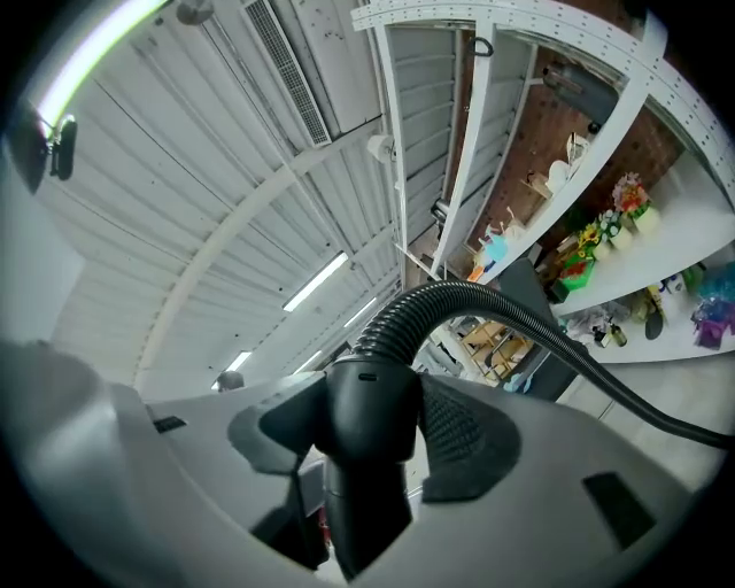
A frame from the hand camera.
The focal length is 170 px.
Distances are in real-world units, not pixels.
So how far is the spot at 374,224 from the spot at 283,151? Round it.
204 centimetres.
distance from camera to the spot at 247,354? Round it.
239 centimetres.
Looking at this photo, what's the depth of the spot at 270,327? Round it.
313 centimetres.
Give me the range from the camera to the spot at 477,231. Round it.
167 centimetres.
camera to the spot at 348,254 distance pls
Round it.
324 centimetres.
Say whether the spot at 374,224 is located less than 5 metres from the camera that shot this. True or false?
True.
